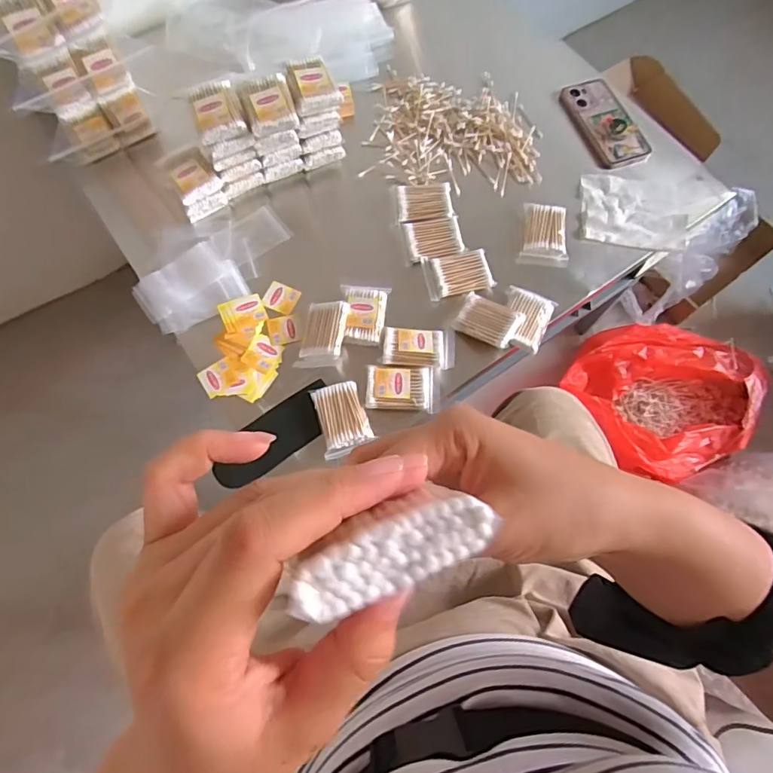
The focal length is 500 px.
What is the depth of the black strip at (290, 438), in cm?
59.7
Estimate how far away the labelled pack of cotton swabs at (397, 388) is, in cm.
61.7
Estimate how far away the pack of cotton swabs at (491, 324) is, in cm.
63.8
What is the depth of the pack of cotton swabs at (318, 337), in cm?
63.3
